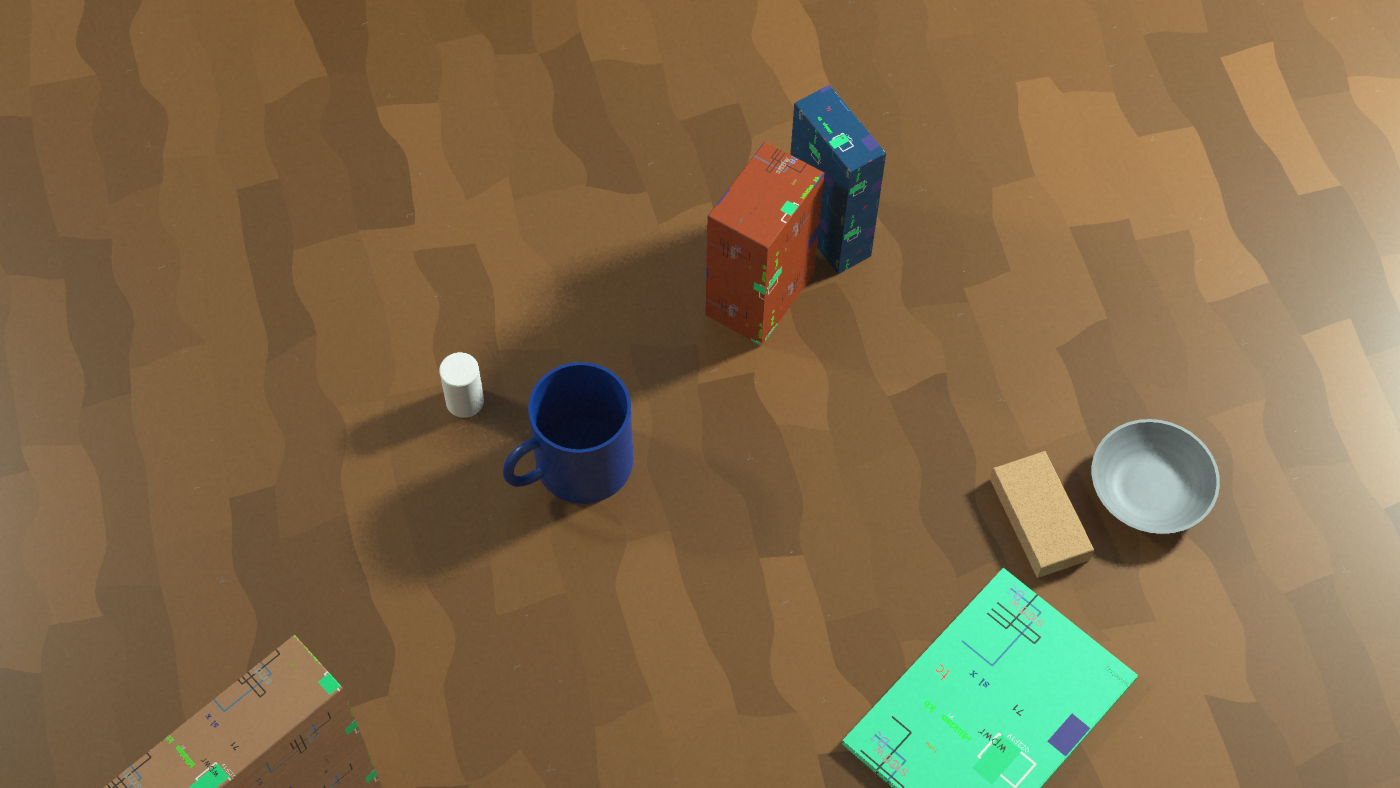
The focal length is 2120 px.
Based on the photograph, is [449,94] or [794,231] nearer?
[794,231]

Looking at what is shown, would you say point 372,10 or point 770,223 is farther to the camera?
point 372,10

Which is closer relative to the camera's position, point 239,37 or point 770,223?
point 770,223

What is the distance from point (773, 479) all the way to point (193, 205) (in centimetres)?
64.0

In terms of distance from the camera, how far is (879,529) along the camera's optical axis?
1.922m

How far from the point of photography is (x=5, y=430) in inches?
77.34

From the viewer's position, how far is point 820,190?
75.56 inches

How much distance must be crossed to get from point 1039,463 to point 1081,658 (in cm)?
18.6

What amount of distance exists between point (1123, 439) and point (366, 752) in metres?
0.751

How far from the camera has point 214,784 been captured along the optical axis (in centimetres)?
150.6

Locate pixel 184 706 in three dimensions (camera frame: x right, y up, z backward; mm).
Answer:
(-447, -271, -1837)

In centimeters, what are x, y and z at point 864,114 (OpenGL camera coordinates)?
(16.7, 28.3, -214.4)

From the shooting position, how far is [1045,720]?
5.988ft

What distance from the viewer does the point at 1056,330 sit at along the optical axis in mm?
2024

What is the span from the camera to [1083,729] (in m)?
1.821

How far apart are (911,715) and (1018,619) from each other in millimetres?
133

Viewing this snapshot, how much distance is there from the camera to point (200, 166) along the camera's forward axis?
2107 mm
